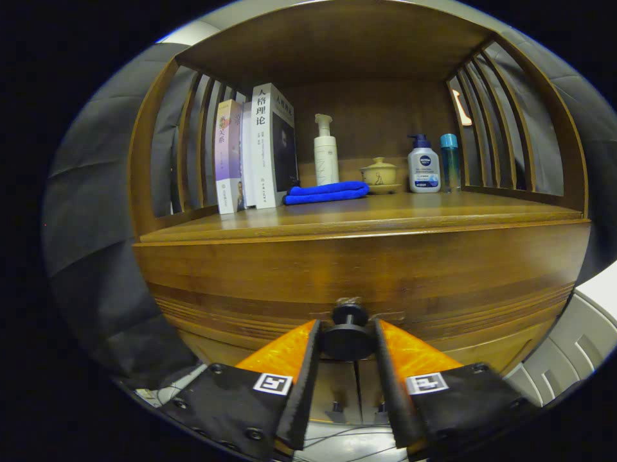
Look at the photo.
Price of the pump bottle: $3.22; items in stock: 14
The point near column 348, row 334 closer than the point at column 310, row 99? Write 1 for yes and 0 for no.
1
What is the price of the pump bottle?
$3.22
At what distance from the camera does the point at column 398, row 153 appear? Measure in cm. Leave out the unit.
42.5
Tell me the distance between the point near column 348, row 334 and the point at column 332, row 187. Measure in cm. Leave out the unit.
26.6
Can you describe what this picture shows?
A gripper is in front of a wooden shelf unit that holds books, bottles, a small lidded pot and a folded cloth.
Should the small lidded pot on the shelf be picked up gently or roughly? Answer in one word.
Gently
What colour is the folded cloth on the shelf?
The folded cloth is bright blue.
